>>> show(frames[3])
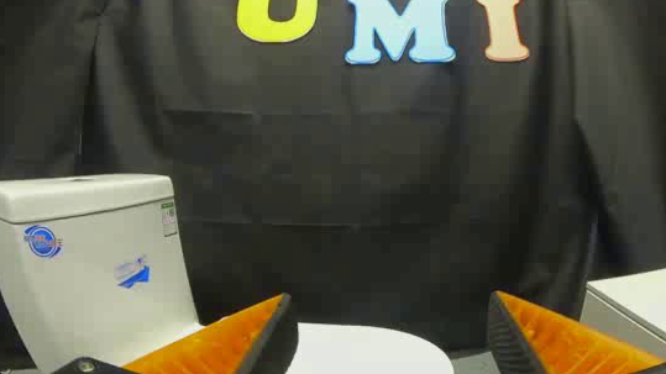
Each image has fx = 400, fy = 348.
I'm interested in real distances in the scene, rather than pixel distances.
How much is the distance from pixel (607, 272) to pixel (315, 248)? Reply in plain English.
roughly 90 cm
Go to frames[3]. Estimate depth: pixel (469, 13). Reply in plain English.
Maybe 129 cm.
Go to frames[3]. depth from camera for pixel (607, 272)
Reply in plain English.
It's roughly 96 cm from the lens.
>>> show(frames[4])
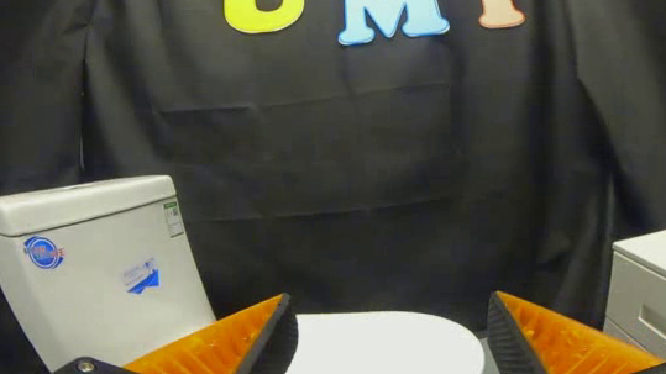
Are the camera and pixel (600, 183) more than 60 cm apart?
yes
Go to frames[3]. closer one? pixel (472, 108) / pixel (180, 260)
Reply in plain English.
The closer one is pixel (180, 260).
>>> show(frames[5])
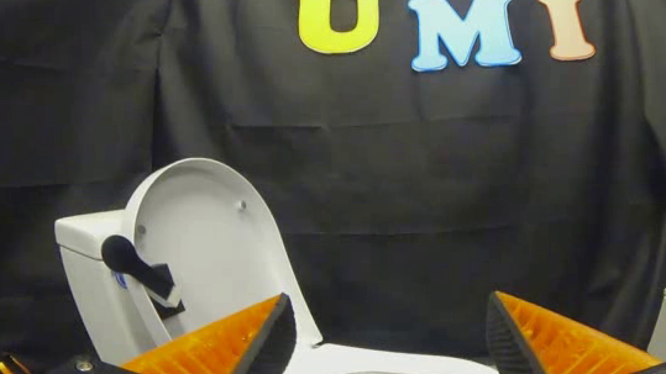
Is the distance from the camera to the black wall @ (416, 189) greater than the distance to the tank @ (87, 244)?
yes
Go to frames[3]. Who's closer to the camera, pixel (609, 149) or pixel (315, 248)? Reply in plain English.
Should be pixel (609, 149).
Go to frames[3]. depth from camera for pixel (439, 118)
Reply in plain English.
Looks like 128 cm.
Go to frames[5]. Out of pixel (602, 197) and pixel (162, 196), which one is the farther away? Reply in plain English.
Pixel (602, 197), I'd say.
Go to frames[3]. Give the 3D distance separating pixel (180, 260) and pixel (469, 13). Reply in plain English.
Around 131 cm, point to point.
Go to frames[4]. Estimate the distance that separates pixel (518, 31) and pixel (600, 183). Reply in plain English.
About 66 cm apart.
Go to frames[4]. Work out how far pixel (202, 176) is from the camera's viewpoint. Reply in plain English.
128 cm from the camera.
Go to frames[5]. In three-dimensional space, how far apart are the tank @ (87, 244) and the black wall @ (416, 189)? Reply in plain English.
I'd say 100 cm.
